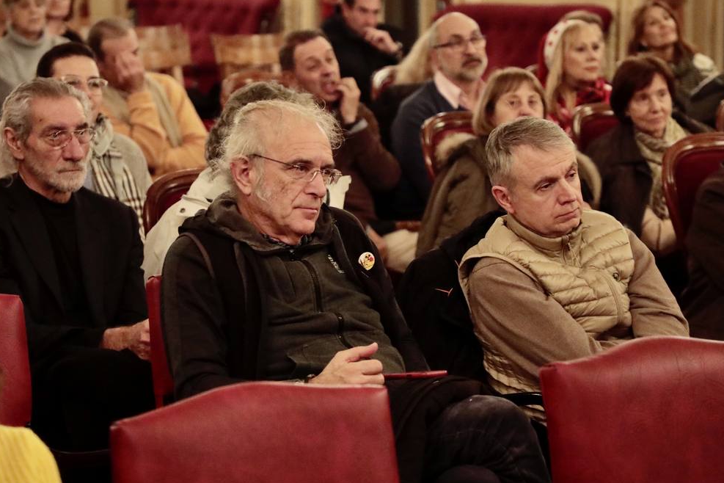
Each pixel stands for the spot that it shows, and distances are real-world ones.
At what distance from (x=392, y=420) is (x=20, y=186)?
4.25 ft

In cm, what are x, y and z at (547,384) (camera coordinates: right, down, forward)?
(31, 24, 221)

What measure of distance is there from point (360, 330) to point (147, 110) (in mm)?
2756

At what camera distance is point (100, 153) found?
424 centimetres

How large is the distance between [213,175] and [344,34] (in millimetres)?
4864

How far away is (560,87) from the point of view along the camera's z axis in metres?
6.17

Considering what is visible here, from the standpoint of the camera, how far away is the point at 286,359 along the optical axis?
8.92 ft

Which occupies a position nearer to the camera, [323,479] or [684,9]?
[323,479]

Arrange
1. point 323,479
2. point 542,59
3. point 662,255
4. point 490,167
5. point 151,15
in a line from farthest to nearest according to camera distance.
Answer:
point 151,15, point 542,59, point 662,255, point 490,167, point 323,479

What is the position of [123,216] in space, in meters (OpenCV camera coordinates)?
(-0.63, -0.07, 3.41)

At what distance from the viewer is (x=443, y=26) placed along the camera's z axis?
6.06 metres

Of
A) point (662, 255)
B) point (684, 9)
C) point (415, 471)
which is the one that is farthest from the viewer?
point (684, 9)

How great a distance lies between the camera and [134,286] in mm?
3377

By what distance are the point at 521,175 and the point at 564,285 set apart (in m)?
0.27

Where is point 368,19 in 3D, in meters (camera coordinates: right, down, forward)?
(0.04, -1.38, 8.07)

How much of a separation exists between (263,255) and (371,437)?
0.73 m

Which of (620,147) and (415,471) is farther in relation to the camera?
(620,147)

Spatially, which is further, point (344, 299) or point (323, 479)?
point (344, 299)

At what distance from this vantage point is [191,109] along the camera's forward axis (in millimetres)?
5597

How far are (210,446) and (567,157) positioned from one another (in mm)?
1356

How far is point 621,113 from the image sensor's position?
5141 millimetres

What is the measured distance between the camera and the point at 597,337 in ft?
10.0

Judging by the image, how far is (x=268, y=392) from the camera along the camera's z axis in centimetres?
207
